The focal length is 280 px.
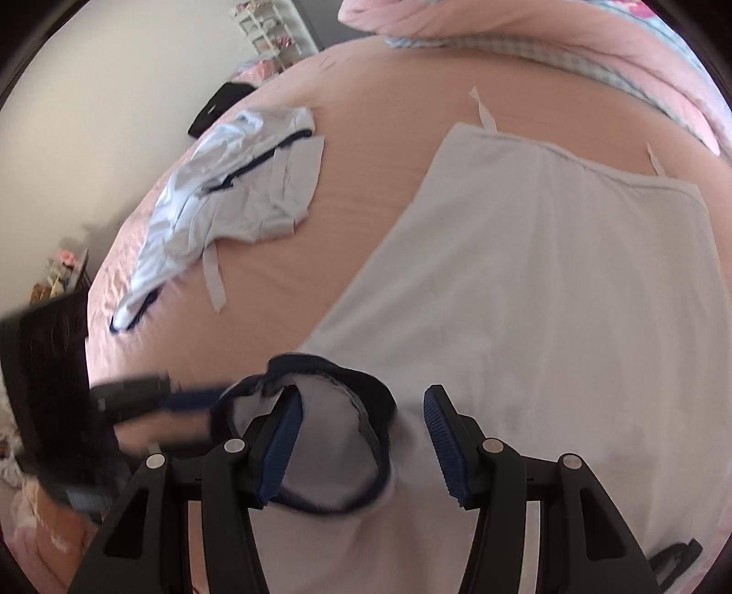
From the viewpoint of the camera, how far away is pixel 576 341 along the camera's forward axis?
12.1 centimetres

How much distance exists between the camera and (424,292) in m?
0.17

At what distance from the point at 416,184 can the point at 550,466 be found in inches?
8.57

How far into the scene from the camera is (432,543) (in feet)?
0.34

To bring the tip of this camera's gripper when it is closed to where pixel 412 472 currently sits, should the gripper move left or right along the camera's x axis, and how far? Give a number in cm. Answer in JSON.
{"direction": "right", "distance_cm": 2.2}

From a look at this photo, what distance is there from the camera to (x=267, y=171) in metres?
0.28

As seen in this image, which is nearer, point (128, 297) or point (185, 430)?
point (185, 430)

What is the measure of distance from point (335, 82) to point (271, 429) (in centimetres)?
62.9

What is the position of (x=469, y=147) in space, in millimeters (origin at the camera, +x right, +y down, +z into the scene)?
(93, -152, 206)

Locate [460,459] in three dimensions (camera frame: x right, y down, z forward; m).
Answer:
(0.028, 0.041, 0.071)

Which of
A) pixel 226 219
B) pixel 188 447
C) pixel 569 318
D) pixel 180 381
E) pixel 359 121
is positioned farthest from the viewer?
pixel 359 121

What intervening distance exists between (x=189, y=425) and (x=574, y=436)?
259 mm

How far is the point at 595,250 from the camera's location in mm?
135

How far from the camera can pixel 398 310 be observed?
6.53 inches

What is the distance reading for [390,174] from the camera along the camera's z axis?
22.9cm

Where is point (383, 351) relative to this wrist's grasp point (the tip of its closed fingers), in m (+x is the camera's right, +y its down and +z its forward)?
(0.009, -0.017, 0.029)

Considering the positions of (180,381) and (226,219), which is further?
(226,219)

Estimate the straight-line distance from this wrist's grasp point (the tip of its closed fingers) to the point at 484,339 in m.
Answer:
0.07

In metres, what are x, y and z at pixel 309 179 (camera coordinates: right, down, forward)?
(-0.057, -0.141, 0.259)

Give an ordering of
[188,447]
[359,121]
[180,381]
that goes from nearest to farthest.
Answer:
[188,447]
[180,381]
[359,121]

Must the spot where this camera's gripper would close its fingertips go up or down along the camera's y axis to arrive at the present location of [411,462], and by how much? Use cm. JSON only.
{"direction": "down", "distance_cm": 3.6}

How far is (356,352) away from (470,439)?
0.312 ft

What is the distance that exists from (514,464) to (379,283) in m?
0.14

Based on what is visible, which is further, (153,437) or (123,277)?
(123,277)

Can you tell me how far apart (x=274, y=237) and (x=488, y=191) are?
183 millimetres

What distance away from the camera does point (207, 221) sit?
25.2cm

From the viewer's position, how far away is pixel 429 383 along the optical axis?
0.462 feet
